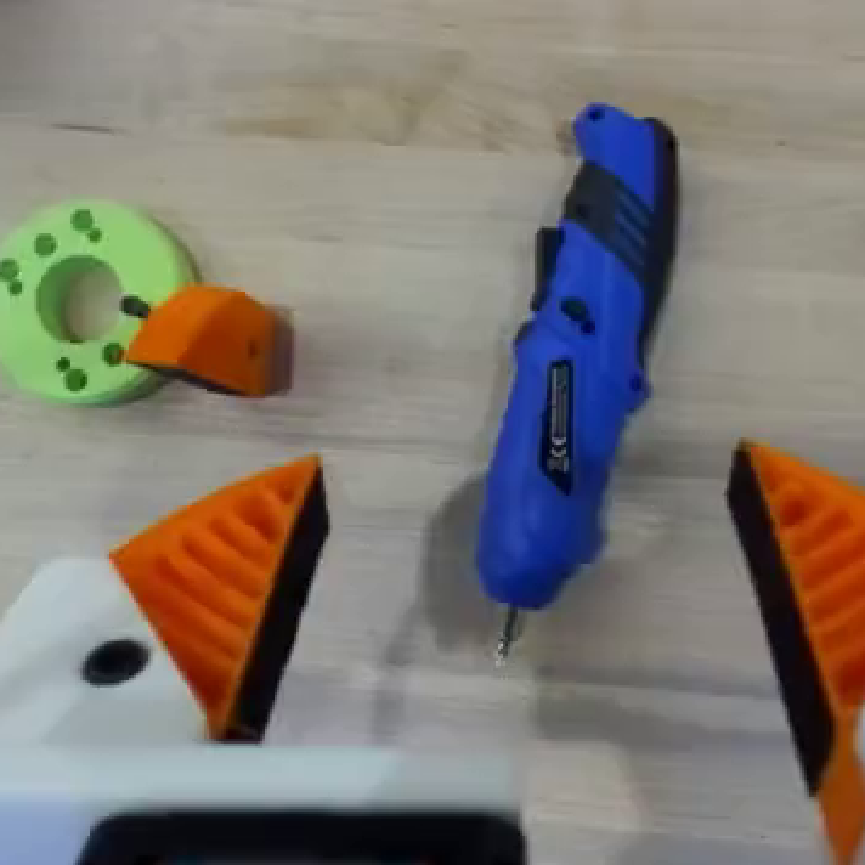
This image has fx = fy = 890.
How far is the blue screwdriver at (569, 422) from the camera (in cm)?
35.3
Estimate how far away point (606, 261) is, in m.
0.348
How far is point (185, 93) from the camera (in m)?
0.404
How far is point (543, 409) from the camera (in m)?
0.340
